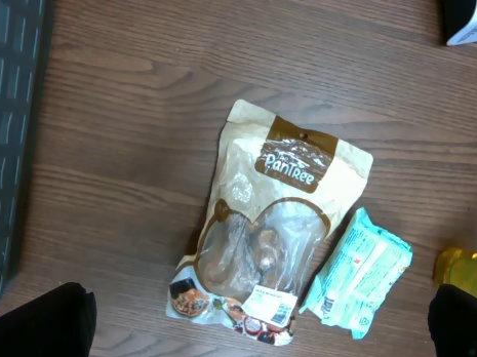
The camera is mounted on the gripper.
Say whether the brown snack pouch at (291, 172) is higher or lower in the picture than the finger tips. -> Higher
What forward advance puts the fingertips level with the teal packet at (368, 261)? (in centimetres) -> 19.9 cm
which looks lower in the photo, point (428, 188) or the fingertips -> The fingertips
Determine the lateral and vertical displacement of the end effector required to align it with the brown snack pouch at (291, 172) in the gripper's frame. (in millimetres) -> Right 41 mm, then down 64 mm
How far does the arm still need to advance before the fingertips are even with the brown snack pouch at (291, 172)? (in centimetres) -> 23.8 cm
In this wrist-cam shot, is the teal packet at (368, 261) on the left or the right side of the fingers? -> Right
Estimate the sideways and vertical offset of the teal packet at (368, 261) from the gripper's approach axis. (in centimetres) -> Right 11.9 cm, then down 14.5 cm
